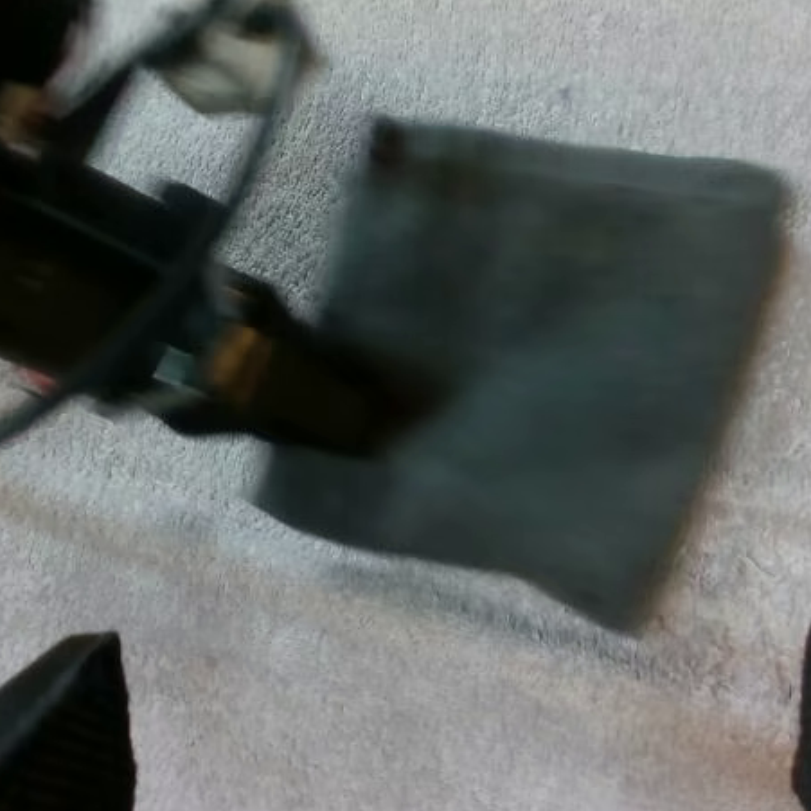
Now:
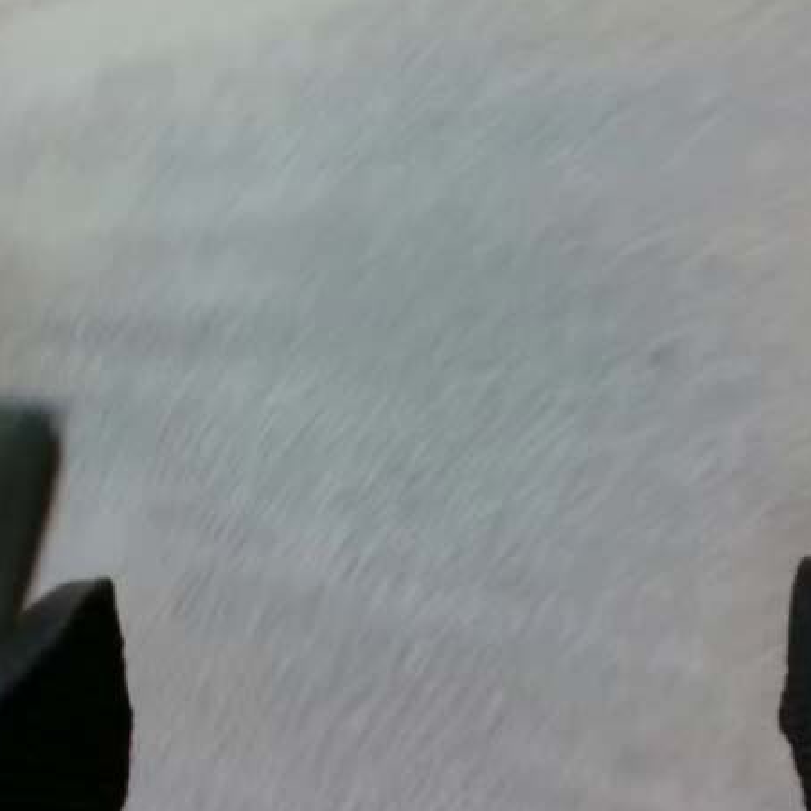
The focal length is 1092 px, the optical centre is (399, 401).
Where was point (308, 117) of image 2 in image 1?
out of view
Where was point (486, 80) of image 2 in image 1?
out of view
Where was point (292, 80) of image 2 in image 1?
out of view
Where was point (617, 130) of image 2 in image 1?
out of view
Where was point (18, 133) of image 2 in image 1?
out of view
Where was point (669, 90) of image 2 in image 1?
out of view
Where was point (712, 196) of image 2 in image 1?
out of view
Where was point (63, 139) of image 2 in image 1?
out of view
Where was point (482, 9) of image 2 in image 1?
out of view
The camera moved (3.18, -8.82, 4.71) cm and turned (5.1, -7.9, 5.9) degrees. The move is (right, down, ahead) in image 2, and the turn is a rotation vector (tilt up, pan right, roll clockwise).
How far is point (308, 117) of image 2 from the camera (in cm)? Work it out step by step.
Same point in image 1: out of view, so can't triangulate
Depth by eye ≈ 49.2 cm
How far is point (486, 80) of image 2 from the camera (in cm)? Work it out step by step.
Same point in image 1: out of view, so can't triangulate
Depth by eye ≈ 44.2 cm
